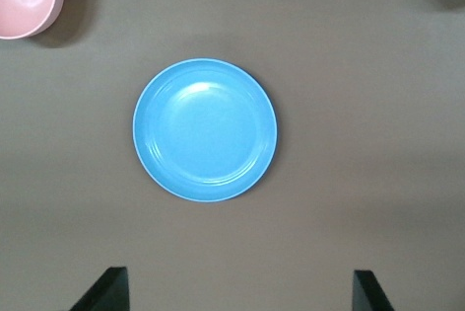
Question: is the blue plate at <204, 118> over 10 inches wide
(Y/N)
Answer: N.

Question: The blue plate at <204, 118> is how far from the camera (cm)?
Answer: 53.5 centimeters.

